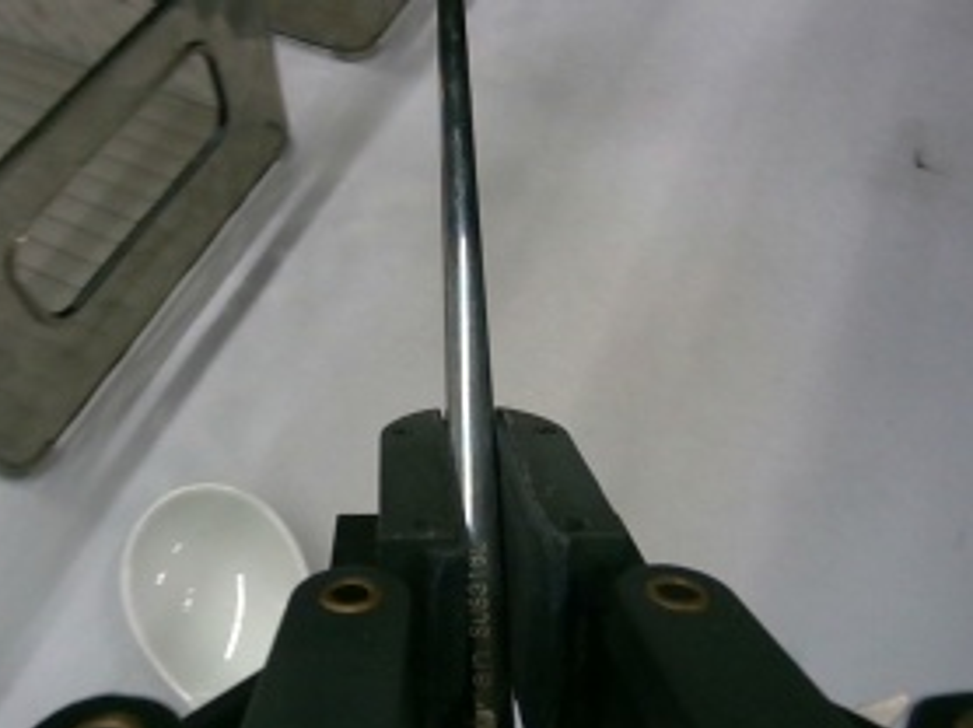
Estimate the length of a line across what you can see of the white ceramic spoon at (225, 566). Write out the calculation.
True size ≈ 4.4 cm
Edge pixels: (144, 648), (277, 515)
Apparent size = √((277 - 144)² + (648 - 515)²) = 188 px
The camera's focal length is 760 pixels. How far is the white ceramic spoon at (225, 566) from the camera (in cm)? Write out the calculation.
Depth = focal length × true size / apparent size = 760 × 4.4 / 188 = 17.8 cm
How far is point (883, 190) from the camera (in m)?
0.245
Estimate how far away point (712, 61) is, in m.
0.277
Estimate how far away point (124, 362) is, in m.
0.225
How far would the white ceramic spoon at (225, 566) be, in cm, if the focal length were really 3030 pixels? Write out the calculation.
Depth = focal length × true size / apparent size = 3030 × 4.4 / 188 = 70.9 cm
